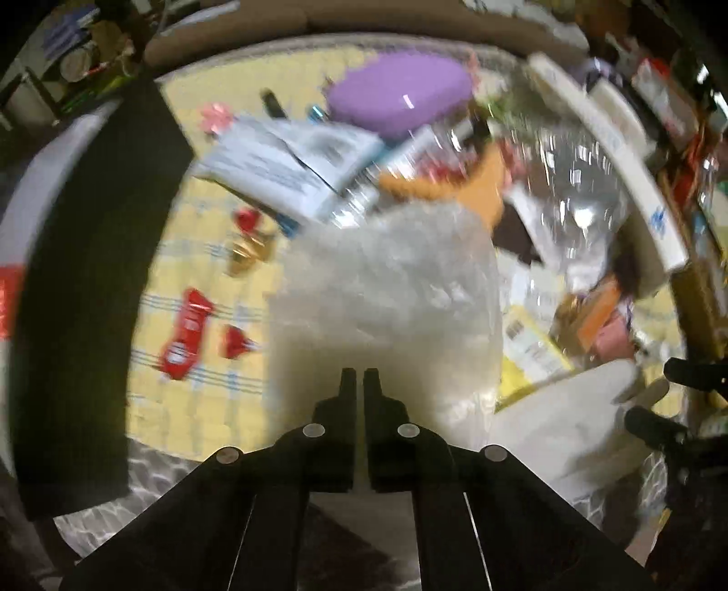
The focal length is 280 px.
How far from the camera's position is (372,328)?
5.80 inches

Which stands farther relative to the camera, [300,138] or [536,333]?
[300,138]

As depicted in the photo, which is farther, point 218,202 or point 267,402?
point 218,202

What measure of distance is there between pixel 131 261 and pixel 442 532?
0.727 feet

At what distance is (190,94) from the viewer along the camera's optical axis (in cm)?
27.5

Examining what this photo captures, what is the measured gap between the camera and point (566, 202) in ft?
0.482

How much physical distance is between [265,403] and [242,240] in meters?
0.121

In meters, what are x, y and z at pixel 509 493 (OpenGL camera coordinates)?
(0.037, -0.046, -0.048)

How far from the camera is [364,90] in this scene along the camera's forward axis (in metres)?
0.197

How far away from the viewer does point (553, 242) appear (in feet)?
0.522

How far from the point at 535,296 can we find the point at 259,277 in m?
0.189

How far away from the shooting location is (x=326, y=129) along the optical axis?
18.6 cm

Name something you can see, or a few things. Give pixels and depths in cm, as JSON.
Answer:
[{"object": "frosted plastic bag", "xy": [387, 282], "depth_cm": 14.7}]

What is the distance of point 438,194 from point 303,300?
0.102 m

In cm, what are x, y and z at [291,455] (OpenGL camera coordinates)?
(-1.8, -4.3, -6.8)

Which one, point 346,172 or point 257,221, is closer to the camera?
point 346,172

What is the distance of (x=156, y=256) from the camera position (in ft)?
0.597

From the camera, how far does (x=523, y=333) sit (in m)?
0.157
